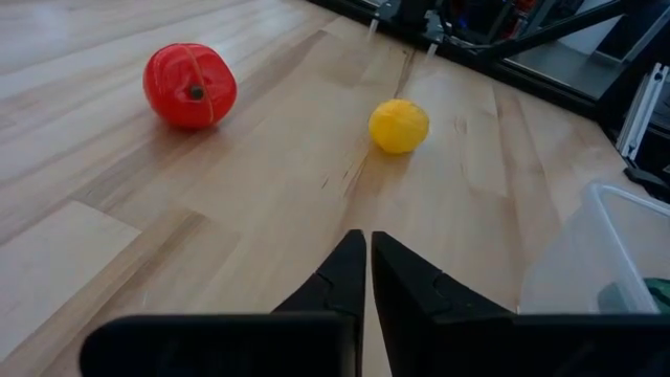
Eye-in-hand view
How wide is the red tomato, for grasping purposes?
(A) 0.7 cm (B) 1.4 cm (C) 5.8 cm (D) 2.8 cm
(C)
